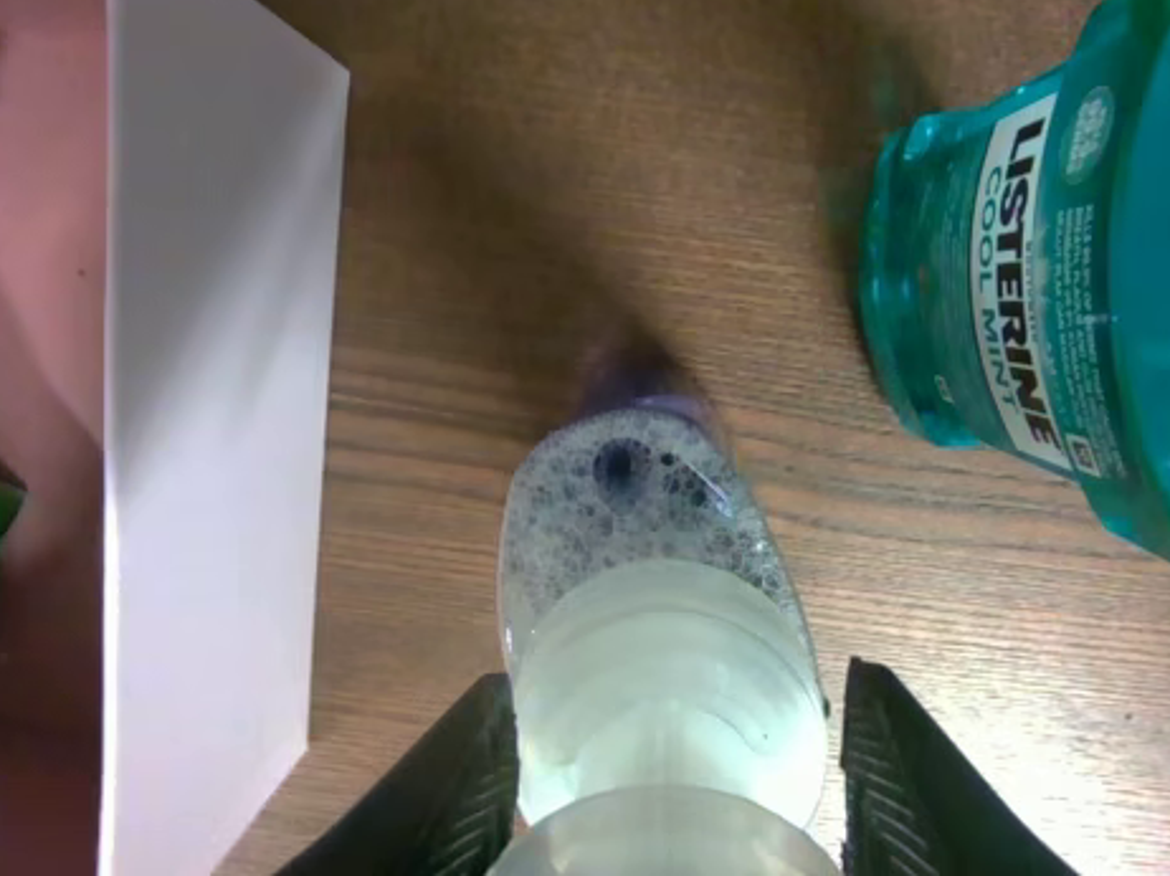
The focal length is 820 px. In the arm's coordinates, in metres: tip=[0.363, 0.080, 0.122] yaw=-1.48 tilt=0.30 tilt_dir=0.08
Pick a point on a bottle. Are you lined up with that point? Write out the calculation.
Bottle: at (1166, 272)
Where the gripper would land: (647, 702)
Gap right in the picture ≈ 0.057 m
Gap up in the picture ≈ 0.052 m
Picture right, in the arm's axes = (cos(yaw), sin(yaw)) = (cos(-1.48), sin(-1.48)) = (0.091, -0.996)
Picture up, in the arm's axes = (-sin(yaw), cos(yaw)) = (0.996, 0.091)
Move = gap right * picture right + gap up * picture up = 0.057 * (0.091, -0.996) + 0.052 * (0.996, 0.091) = (0.057, -0.052) m
Target = tip + move = (0.363, 0.080) + (0.057, -0.052) = (0.420, 0.028) m
Distance to move = sqrt(0.057^2 + (-0.052)^2) = 0.077 m
Lined up (within 0.02 m)? 0.077 >= 0.02, so no
